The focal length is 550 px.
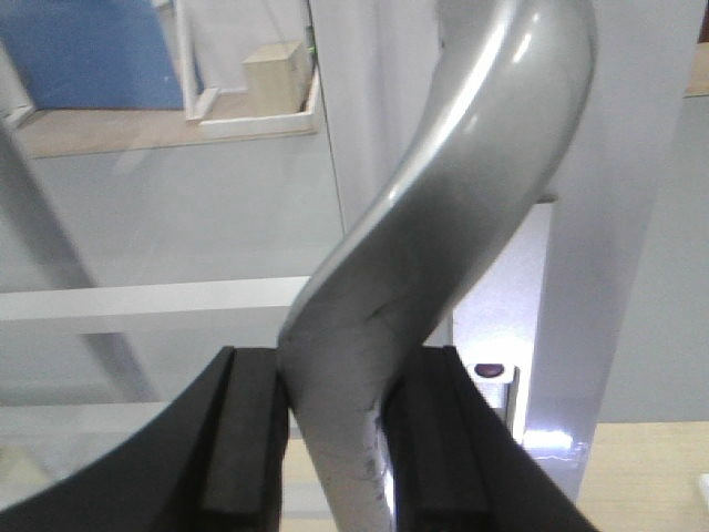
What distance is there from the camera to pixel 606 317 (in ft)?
0.76

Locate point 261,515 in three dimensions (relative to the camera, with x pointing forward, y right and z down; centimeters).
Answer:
(6.9, -1.0, 3.5)

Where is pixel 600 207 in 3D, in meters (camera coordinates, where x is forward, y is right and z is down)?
(0.200, 0.096, -0.012)

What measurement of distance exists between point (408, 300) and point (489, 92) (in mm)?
33

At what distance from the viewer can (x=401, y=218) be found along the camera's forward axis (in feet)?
0.26

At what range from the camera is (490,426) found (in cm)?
8.2

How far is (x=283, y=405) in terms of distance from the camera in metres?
0.10

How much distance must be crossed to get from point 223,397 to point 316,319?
20 millimetres

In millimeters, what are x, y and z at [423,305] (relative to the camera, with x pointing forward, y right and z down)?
(85, 13, 10)

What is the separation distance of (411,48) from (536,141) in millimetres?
123

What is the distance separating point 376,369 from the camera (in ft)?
0.30

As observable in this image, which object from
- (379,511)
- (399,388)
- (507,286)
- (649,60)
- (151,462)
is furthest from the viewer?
(507,286)

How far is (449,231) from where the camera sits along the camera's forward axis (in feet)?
0.26

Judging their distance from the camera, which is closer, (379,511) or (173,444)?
(173,444)

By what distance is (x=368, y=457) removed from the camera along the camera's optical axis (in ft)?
0.36

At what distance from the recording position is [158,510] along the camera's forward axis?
60 mm

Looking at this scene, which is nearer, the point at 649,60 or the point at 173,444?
the point at 173,444

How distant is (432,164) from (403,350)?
32mm

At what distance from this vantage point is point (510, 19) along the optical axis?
76mm

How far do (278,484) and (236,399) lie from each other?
1.5 centimetres

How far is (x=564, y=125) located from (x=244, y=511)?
68 millimetres

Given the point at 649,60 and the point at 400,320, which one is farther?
the point at 649,60

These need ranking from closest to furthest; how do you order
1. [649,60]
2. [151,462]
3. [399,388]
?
[151,462] < [399,388] < [649,60]
